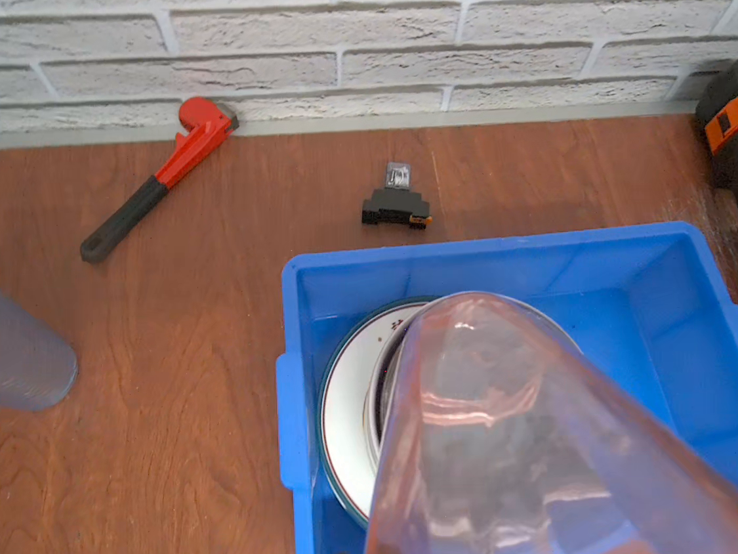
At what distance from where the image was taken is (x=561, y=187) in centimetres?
53.4

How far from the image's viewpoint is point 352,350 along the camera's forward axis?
1.253 feet

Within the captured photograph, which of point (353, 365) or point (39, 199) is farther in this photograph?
point (39, 199)

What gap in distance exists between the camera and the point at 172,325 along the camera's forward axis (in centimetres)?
43.7

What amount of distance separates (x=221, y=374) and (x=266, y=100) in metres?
0.321

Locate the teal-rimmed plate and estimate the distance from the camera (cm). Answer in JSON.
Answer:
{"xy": [348, 401], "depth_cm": 36.8}

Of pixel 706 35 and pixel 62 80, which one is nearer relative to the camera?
pixel 62 80

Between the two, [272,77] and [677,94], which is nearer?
[272,77]

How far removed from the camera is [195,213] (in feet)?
1.627

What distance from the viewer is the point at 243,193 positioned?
0.510m

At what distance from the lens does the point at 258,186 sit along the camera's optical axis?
515mm

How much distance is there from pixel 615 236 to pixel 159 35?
1.590 ft

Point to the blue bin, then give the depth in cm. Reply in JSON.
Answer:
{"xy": [486, 249], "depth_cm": 37.4}

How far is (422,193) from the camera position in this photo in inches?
20.55

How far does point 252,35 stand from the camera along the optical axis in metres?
0.497

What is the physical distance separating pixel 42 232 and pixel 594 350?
0.586 metres

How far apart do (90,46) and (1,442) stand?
37.7 centimetres

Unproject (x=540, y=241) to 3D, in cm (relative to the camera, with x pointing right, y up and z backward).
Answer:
(14.6, 2.6, -38.0)

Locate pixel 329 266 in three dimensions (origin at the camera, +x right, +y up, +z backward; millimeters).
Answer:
(-32, 6, -364)
